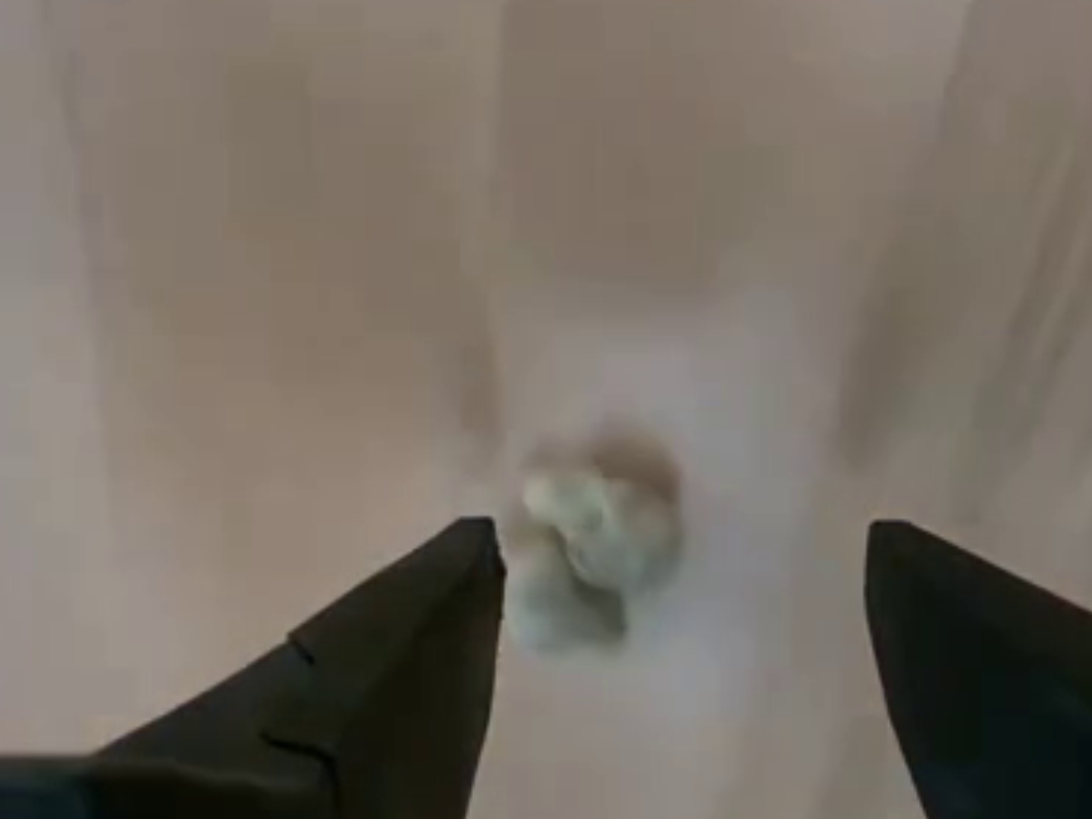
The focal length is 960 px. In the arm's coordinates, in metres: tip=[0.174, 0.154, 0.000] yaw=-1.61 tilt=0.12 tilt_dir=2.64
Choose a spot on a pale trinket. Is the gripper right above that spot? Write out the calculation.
Pale trinket: at (600, 526)
Going straight down, the gripper lands at: (694, 509)
Error right in the image ≈ -0.012 m
Error up in the image ≈ -0.002 m
Image right, in the arm's axes = (cos(yaw), sin(yaw)) = (cos(-1.61), sin(-1.61)) = (-0.039, -0.999)
Image up, in the arm's axes = (-sin(yaw), cos(yaw)) = (0.999, -0.039)
Move = error right × image right + error up × image up = -0.012 × (-0.039, -0.999) + (-0.002) × (0.999, -0.039) = (-0.002, 0.012) m
New position = tip + move = (0.174, 0.154) + (-0.002, 0.012) = (0.172, 0.166) m
Length of the move = √((-0.002)² + 0.012²) = 0.012 m
Lined up (within 0.02 m)? 0.012 < 0.02, so yes
